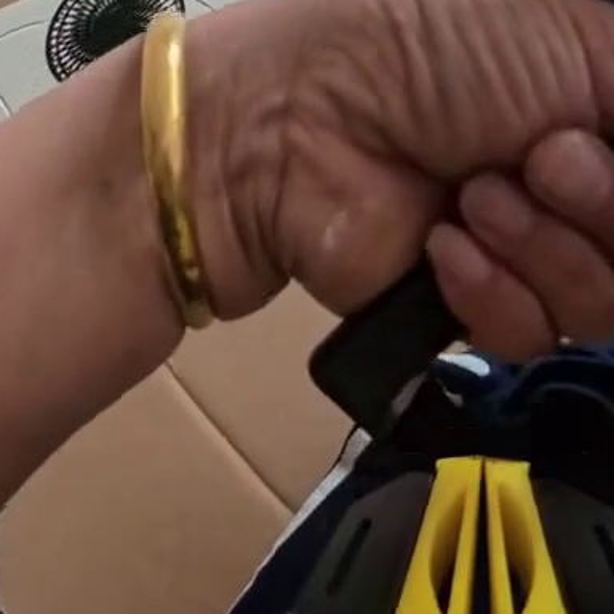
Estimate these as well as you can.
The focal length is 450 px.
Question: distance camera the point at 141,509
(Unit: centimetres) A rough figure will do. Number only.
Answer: 44

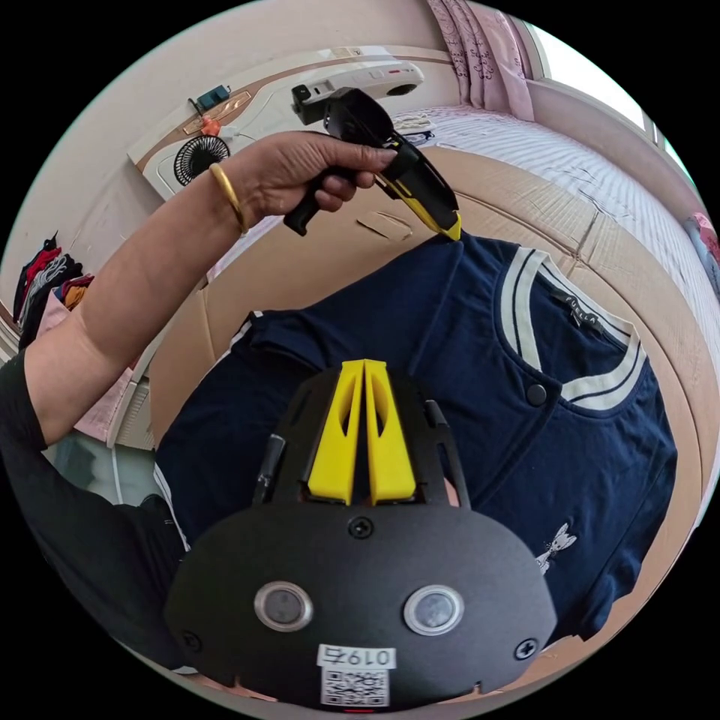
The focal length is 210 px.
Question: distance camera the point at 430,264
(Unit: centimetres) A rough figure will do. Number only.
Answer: 34

